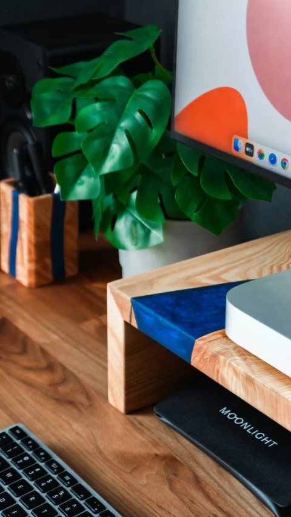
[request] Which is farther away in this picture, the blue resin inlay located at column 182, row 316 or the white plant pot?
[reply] The white plant pot.
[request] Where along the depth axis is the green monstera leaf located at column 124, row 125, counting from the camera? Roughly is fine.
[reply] 1.2 m.
